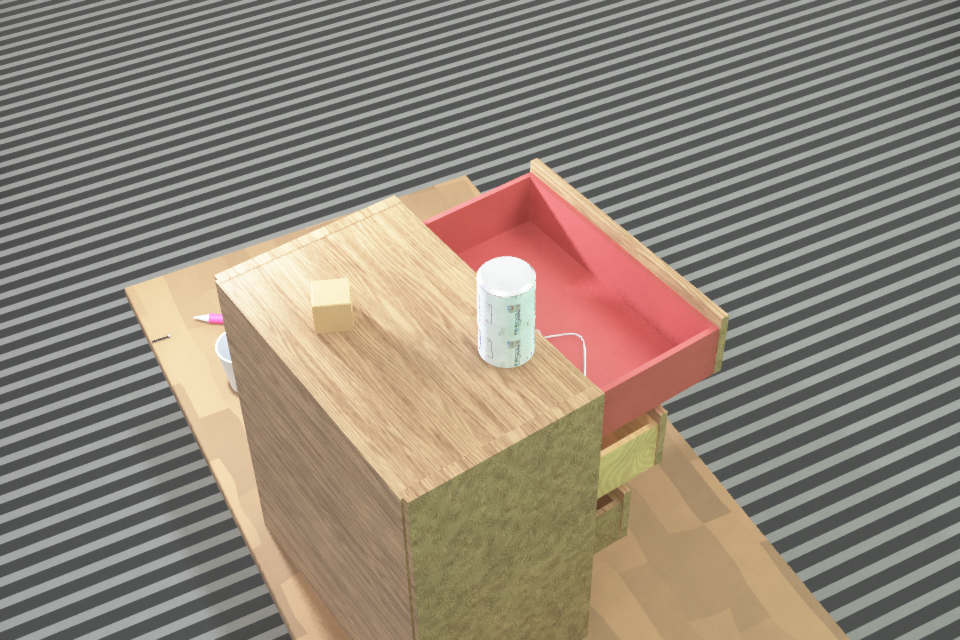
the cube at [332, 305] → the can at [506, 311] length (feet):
0.7
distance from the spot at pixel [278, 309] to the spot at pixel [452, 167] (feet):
7.1
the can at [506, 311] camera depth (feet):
5.0
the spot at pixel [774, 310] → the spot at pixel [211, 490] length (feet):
4.7
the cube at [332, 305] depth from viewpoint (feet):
5.3
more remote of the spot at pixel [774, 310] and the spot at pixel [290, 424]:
spot at pixel [774, 310]
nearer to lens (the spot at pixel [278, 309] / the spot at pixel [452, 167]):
spot at pixel [278, 309]
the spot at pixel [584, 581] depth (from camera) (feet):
5.9
